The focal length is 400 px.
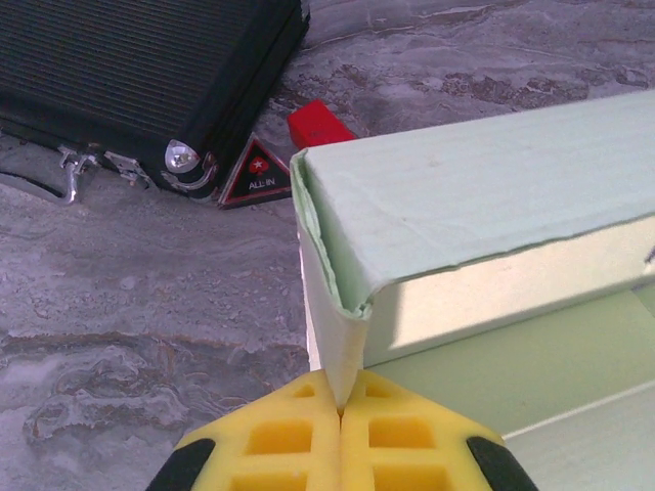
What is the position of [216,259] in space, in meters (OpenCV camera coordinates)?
(-0.084, 0.010, 0.292)

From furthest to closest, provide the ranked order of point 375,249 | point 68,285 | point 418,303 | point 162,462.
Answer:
point 68,285, point 162,462, point 418,303, point 375,249

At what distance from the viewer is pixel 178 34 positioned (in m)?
0.287

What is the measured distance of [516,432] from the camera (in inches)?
5.62

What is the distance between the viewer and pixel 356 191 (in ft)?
0.242

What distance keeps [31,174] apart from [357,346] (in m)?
0.362

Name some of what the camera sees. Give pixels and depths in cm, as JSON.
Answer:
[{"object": "small red block", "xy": [319, 124], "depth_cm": 29.6}]

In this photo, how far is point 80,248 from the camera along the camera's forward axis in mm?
300

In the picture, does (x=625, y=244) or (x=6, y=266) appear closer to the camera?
(x=625, y=244)

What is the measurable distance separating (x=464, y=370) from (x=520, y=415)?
2.4 cm

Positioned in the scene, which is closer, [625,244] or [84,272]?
[625,244]

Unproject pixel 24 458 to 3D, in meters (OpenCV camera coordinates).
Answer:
(-0.191, 0.132, 0.247)

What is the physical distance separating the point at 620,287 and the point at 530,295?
5.1 centimetres

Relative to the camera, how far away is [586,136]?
89 mm

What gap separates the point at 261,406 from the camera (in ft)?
0.242

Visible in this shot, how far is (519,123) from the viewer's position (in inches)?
3.58

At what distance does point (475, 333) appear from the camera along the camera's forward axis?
0.531 ft

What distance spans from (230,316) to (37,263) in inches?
6.14
